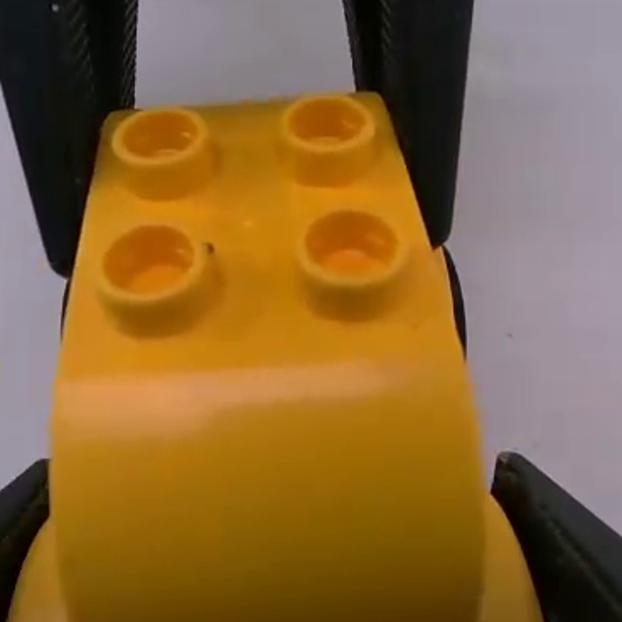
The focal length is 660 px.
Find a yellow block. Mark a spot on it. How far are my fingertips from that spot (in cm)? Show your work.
Where the fingertips would meet: at (278, 496), depth ≈ 9.5 cm
Yellow block: at (265, 466), depth ≈ 5.1 cm
Forward = object depth − fingertip depth = 5.1 − 9.5 = -4.4 cm
Right of the fingertips ≈ -0.1 cm
Down from the fingertips ≈ -1.9 cm
Total distance = √(forward² + right² + down²) = √((-4.4)² + (-0.1)² + (-1.9)²) = 4.8 cm
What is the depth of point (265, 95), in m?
0.178
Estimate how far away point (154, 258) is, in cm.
6.2
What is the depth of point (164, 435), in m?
0.051
